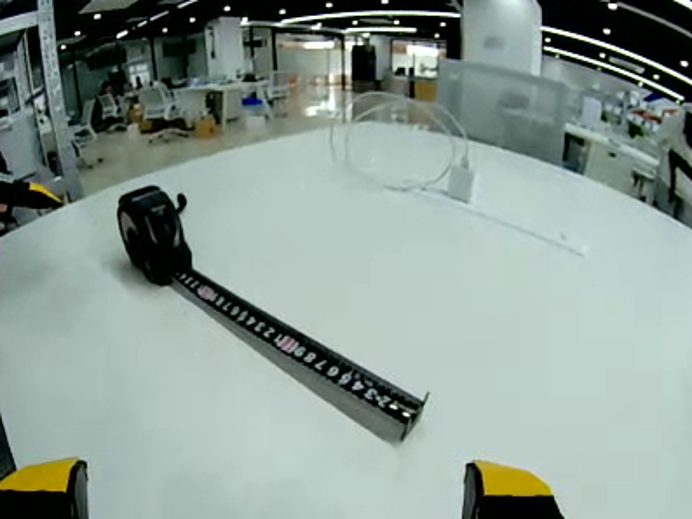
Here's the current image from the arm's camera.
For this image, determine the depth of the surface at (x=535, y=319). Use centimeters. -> Approximately 30.1 cm.
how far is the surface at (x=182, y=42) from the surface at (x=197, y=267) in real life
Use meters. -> Approximately 6.067 m.
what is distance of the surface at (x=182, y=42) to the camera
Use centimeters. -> Approximately 472.5 cm.
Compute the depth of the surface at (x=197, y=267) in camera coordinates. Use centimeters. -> Approximately 34.4 cm.
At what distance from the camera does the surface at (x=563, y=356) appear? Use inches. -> Approximately 10.3 in.
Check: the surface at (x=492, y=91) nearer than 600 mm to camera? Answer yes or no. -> No.
